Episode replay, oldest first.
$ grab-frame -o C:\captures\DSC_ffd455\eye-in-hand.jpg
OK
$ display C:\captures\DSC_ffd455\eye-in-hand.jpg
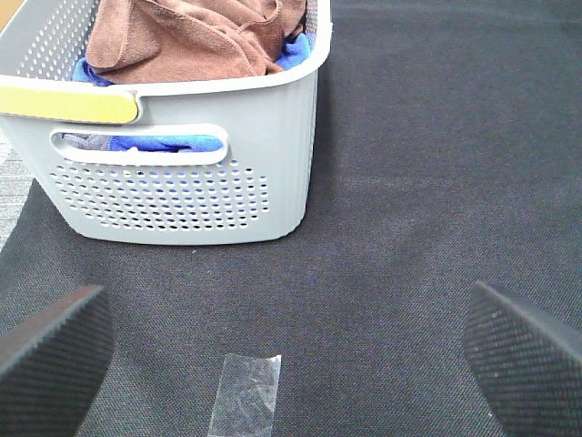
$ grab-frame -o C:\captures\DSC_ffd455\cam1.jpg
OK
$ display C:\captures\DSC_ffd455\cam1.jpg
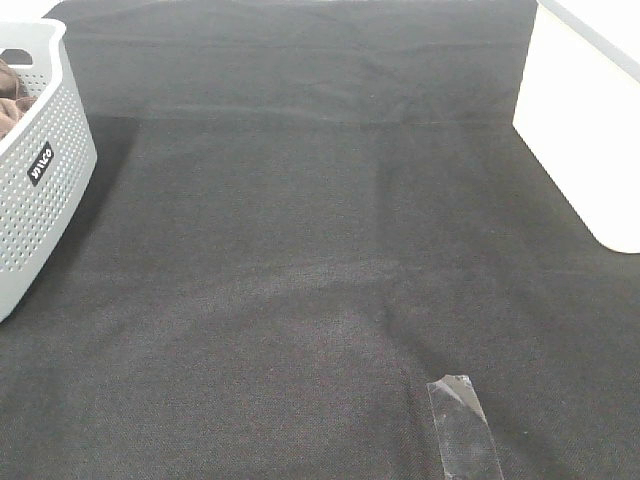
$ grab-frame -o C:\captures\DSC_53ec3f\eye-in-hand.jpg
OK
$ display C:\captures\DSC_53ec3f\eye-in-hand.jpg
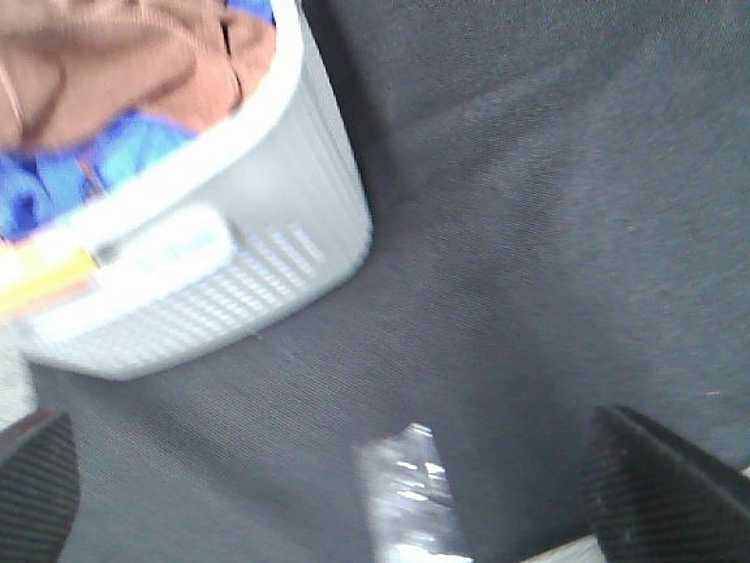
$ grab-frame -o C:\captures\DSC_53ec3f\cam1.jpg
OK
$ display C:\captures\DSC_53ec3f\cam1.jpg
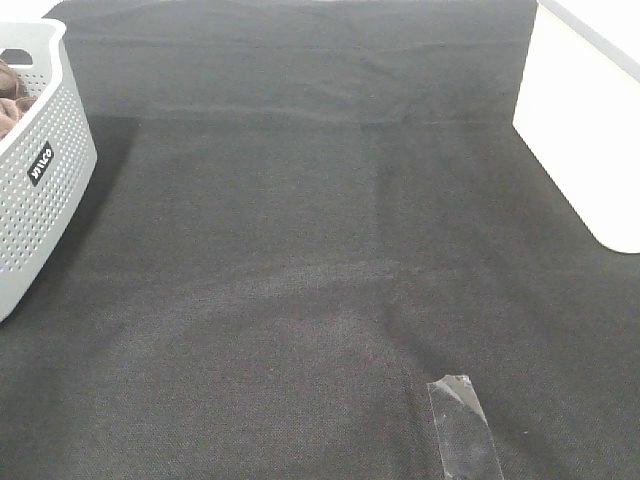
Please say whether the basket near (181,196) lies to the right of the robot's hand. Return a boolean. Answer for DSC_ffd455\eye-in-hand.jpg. false
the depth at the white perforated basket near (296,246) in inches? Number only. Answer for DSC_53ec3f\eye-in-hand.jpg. 14.1
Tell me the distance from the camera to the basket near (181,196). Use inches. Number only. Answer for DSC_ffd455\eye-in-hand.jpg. 14.2
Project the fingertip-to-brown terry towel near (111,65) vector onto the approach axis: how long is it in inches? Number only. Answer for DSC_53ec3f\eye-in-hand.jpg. 14.3
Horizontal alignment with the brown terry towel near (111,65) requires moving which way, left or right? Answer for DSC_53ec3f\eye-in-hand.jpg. left
